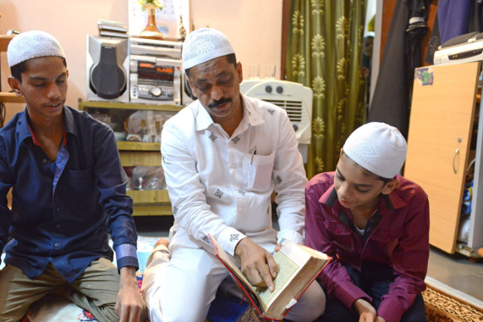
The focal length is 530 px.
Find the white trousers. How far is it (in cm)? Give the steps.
Position in the image: (196, 291)
Edges: (142, 288), (325, 302)
Apparent size = √((325 − 142)² + (302 − 288)²) = 184 px
Physical size ≈ 59.3 cm
Depth = focal length × physical size ÷ apparent size = 530 × 59.3 ÷ 184 = 170.8 cm
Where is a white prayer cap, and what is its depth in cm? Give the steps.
Position in the image: (377, 148)
Edges: (348, 136), (404, 159)
Apparent size = √((404 − 348)² + (159 − 136)²) = 61 px
Physical size ≈ 16.9 cm
Depth = focal length × physical size ÷ apparent size = 530 × 16.9 ÷ 61 = 146.8 cm
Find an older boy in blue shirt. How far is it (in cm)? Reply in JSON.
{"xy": [49, 208], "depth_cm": 175.4}
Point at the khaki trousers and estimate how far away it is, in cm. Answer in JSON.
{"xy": [49, 282], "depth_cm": 179.7}
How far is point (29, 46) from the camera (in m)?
1.617
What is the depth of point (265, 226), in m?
1.901
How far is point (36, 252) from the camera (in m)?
1.771
